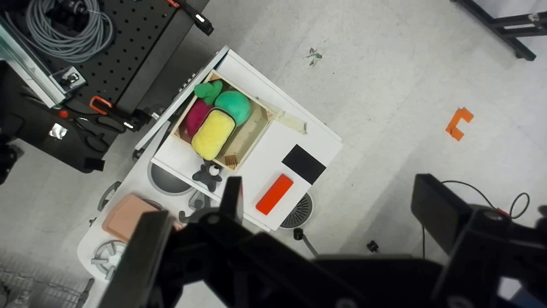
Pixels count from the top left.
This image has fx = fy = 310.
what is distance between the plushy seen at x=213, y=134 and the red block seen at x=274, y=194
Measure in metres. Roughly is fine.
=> 0.2 m
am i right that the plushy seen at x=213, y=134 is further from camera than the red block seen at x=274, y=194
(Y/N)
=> N
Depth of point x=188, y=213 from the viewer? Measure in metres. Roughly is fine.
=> 1.0 m
